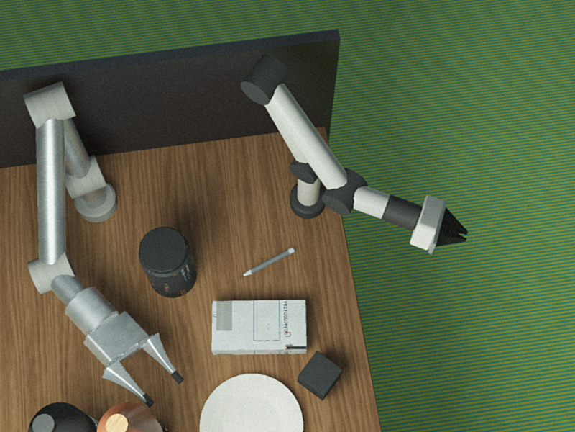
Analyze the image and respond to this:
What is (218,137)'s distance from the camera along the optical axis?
166.2cm

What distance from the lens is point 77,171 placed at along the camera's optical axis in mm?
1460

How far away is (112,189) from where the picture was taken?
5.245 feet

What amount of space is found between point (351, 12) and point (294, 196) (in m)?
1.110

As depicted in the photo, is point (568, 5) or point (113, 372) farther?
point (568, 5)

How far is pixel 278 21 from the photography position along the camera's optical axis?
251.3 centimetres

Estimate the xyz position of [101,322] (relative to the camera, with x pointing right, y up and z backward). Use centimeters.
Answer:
(-30.8, -17.6, -138.7)

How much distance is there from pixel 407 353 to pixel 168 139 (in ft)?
2.938

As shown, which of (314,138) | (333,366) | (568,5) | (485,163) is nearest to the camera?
(314,138)

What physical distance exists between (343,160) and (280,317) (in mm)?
925

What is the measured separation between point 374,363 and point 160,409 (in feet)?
2.606

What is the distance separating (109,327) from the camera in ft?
4.598

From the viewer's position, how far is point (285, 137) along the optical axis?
1.373 m

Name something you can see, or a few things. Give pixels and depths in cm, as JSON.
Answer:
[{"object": "pen", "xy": [269, 261], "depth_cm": 157.1}, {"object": "jar", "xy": [167, 262], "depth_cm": 141.8}]

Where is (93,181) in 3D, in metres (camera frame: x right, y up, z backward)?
(-0.344, 0.060, -1.481)

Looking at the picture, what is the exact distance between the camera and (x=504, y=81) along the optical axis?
96.14 inches

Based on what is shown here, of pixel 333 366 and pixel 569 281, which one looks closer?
pixel 333 366

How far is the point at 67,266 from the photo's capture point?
4.656ft
